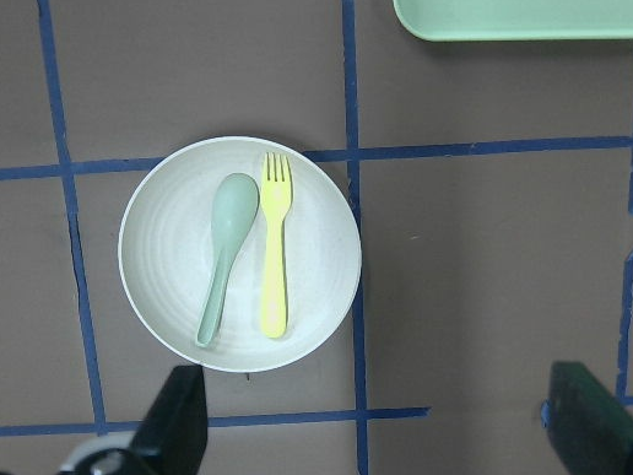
Depth of the plate seen at (160, 264) from the viewer?
I'd estimate 0.496 metres.
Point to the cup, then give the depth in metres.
I can't find the cup in this picture.
